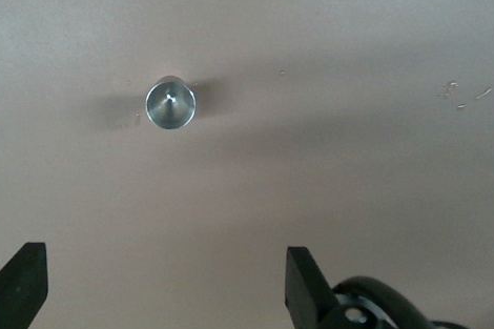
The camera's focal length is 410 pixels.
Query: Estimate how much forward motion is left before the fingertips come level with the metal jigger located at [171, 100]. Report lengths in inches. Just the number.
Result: 9.6
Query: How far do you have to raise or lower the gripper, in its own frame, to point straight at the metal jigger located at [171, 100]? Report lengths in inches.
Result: up: 2.1
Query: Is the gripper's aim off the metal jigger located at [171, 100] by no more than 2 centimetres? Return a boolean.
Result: False
